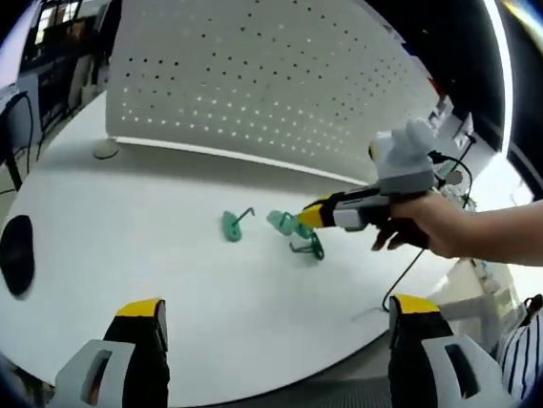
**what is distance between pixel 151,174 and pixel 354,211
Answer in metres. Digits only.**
0.287

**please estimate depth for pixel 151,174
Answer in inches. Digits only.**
10.7

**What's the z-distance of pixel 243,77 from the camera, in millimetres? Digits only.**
275

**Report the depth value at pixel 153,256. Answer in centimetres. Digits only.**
19.3

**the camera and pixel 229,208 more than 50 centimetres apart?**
No

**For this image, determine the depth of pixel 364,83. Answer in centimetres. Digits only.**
32.1

